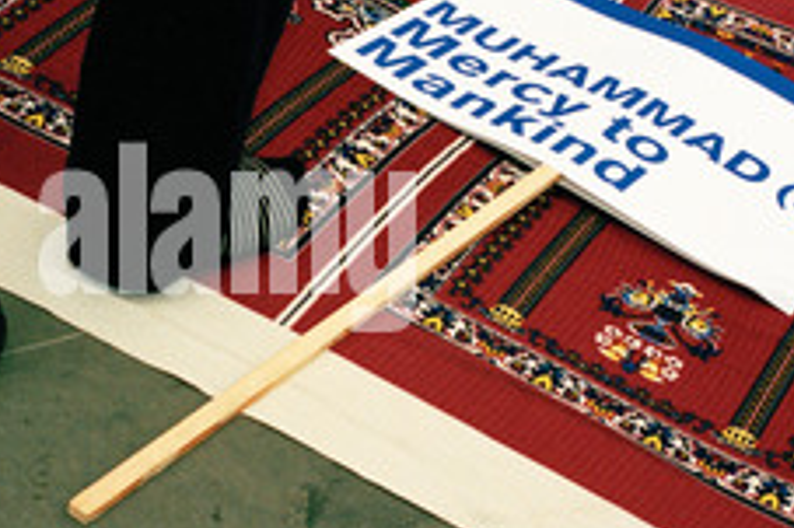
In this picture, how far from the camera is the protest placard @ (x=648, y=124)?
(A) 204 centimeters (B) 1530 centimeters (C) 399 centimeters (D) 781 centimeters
(A)
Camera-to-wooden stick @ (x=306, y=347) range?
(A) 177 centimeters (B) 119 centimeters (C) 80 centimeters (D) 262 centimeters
(A)
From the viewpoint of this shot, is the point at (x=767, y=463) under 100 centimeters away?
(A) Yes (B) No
(B)
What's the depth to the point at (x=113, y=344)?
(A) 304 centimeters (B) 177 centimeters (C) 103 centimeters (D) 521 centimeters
(B)
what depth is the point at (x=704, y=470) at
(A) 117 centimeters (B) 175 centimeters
(B)
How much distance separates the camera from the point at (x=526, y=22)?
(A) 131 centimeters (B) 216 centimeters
(B)
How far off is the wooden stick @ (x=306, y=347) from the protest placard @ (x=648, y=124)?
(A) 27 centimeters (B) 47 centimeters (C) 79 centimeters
(B)
